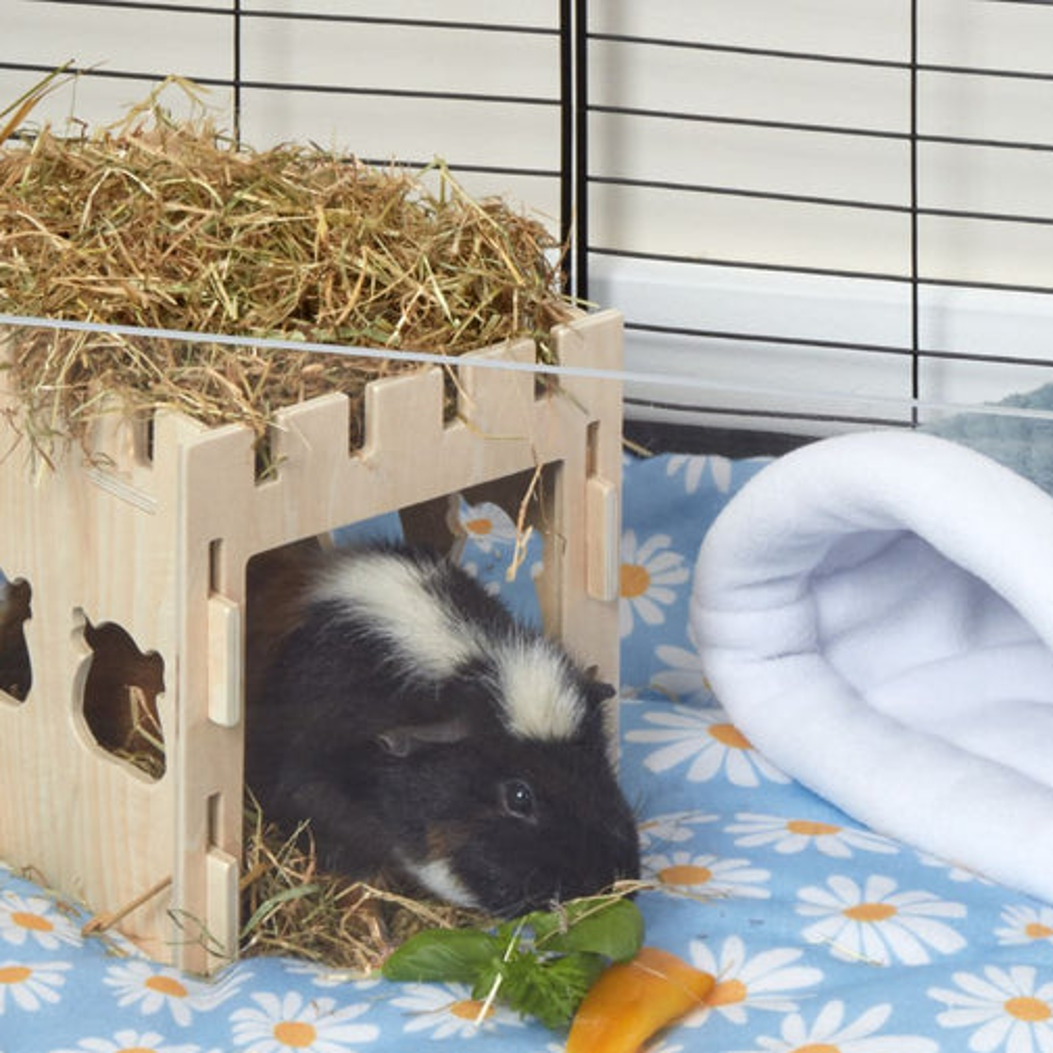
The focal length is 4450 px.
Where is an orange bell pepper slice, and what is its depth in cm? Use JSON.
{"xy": [632, 1010], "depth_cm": 147.5}
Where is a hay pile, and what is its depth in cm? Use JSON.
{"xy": [209, 265], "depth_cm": 171.0}
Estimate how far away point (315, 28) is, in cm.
222.7
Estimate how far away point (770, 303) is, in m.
2.151
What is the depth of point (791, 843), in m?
1.601
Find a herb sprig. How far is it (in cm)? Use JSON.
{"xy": [526, 956], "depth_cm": 150.7}
